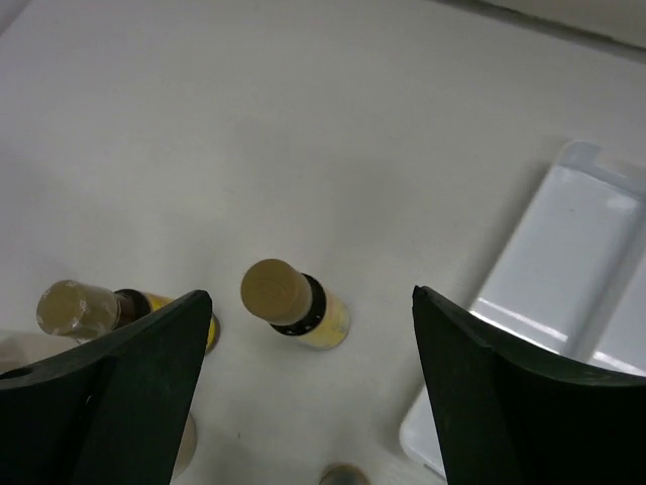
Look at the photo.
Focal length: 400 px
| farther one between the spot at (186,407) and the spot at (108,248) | the spot at (108,248) |
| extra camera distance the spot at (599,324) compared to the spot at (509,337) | 19.4 centimetres |
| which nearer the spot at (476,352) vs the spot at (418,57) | the spot at (476,352) |
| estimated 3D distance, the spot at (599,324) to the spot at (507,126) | 17.9 centimetres |
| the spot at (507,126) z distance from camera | 35.1 centimetres |
